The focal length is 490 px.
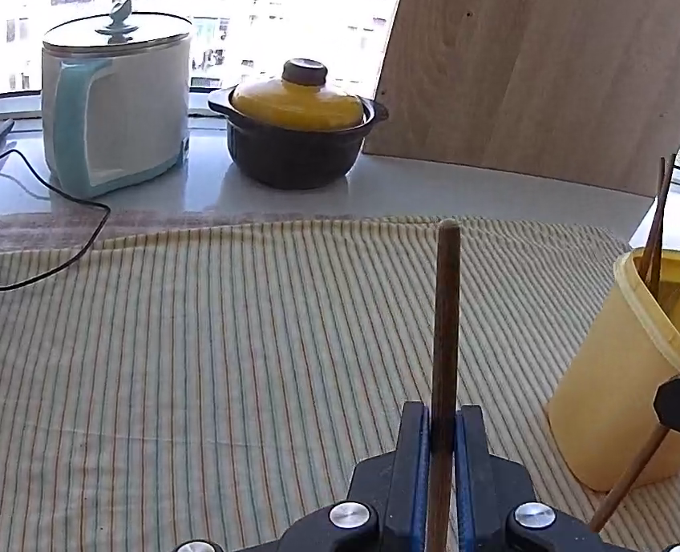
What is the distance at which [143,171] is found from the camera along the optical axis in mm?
477

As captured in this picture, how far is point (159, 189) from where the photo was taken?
19.21 inches

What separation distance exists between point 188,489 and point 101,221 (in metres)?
0.259

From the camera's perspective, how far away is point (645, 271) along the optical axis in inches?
10.41

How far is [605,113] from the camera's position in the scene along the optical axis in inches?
25.36

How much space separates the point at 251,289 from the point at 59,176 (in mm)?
218

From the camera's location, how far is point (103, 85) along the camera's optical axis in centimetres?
38.1

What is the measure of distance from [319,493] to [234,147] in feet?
1.223

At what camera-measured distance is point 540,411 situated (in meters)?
0.335

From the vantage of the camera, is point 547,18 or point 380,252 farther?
point 547,18

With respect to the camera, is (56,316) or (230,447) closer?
(230,447)

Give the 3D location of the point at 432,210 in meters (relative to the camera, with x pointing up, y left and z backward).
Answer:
(0.075, -0.103, -0.550)

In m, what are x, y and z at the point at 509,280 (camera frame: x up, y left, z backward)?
(-0.004, -0.163, -0.457)

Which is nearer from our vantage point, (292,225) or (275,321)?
(275,321)

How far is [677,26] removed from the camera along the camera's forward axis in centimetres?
55.9

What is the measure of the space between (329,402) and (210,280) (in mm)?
144

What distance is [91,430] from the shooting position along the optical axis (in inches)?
10.56
